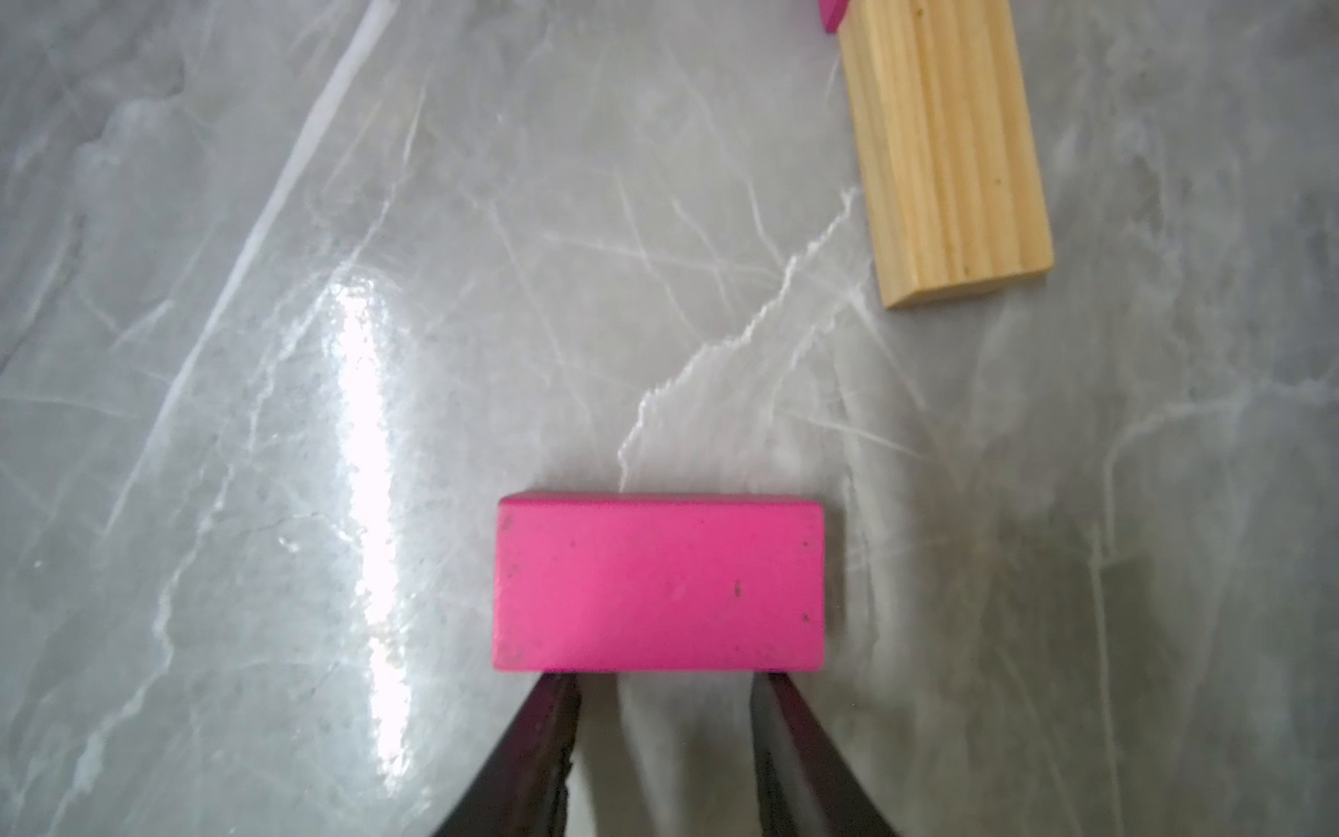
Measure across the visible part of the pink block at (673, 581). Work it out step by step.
Physical size ~ 5.9 cm
Edge pixels: (495, 581), (823, 581)
Size in pixels = 823 - 495 = 328 px
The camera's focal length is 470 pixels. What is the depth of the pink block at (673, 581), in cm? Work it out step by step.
Depth = focal length * physical size / size in pixels = 470 * 5.9 / 328 = 8.5 cm
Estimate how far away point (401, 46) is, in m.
0.102
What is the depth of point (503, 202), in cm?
10.2
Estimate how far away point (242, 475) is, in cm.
9.8
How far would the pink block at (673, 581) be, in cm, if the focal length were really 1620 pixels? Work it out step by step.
Depth = focal length * physical size / size in pixels = 1620 * 5.9 / 328 = 29.1 cm
